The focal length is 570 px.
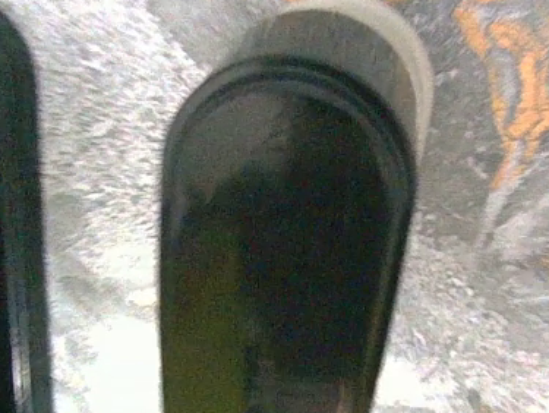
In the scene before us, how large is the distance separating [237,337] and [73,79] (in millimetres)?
78

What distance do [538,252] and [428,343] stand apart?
0.099 feet

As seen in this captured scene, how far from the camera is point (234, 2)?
11.1 cm

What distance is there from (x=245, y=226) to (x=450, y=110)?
0.065m

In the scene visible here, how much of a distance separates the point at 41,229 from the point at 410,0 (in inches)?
3.65

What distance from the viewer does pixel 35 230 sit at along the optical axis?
0.130 meters

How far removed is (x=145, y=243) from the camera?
129mm

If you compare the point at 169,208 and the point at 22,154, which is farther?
the point at 22,154

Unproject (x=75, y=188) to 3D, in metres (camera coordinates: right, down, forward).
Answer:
(-0.044, -0.004, 0.127)

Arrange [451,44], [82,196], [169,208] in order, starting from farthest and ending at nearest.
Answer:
[82,196], [451,44], [169,208]

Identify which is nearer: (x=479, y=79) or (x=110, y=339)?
(x=479, y=79)

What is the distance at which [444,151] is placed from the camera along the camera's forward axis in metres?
0.113

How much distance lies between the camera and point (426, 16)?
4.20 inches

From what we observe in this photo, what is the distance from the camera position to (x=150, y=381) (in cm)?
13.9

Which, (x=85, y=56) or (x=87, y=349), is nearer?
(x=85, y=56)

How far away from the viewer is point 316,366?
66 mm

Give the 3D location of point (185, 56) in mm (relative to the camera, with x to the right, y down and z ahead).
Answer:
(-18, -30, 116)

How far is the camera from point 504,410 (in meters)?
0.126

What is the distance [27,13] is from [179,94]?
0.115ft

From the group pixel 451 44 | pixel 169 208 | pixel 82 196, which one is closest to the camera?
pixel 169 208

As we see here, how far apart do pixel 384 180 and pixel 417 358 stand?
81 millimetres

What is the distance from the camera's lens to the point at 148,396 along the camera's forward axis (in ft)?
0.460

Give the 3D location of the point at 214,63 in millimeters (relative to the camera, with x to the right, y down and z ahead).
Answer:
(-12, -28, 115)
